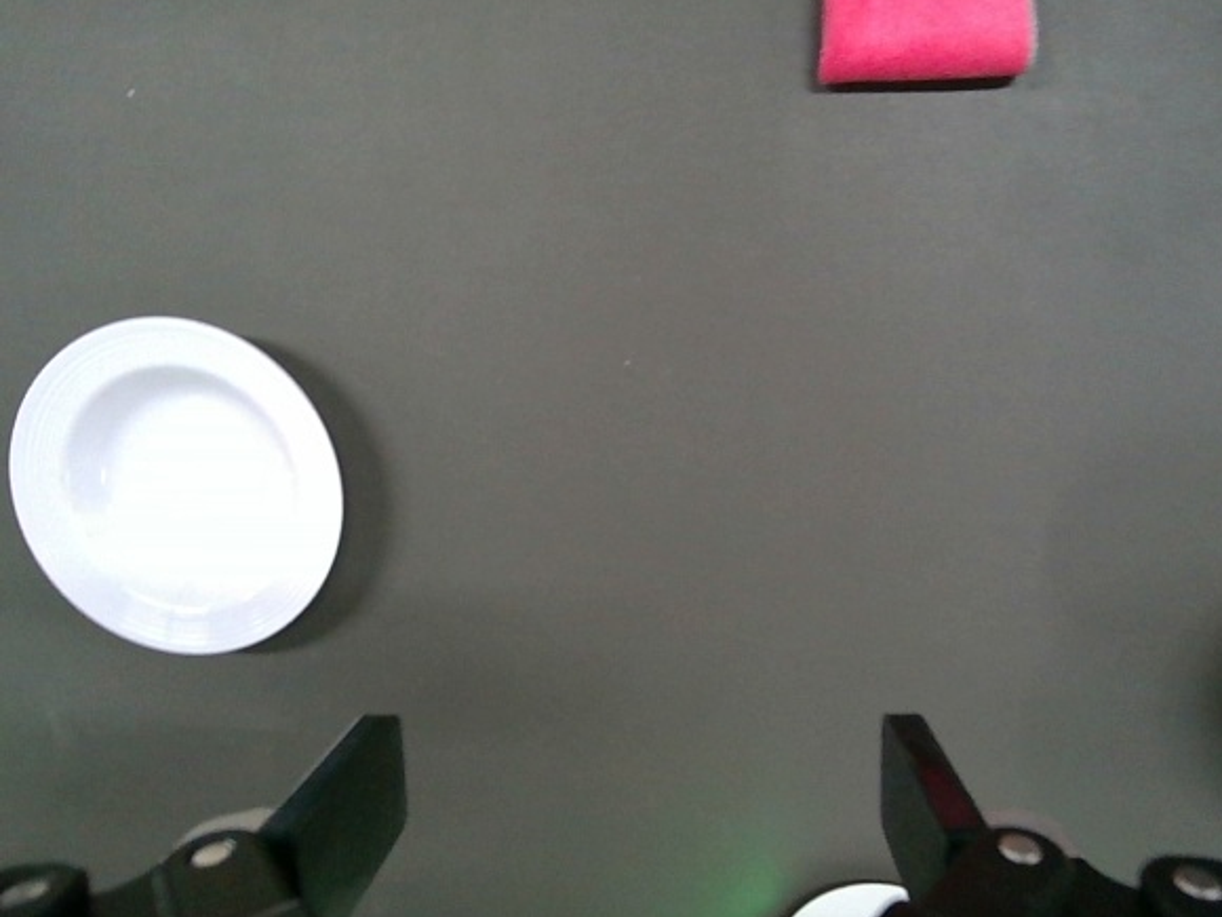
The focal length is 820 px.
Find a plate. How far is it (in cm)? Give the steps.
Pixel: (175, 479)
Endpoints: (52, 361), (300, 609)
Span in pixels = √((300 - 52)² + (609 - 361)²) = 351 px
Physical span ≈ 22.1 cm
Depth = focal length × physical span / span in pixels = 820 × 22.1 / 351 = 51.6 cm
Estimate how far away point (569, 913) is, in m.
0.596
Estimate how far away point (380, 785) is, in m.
0.141
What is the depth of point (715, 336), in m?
0.518
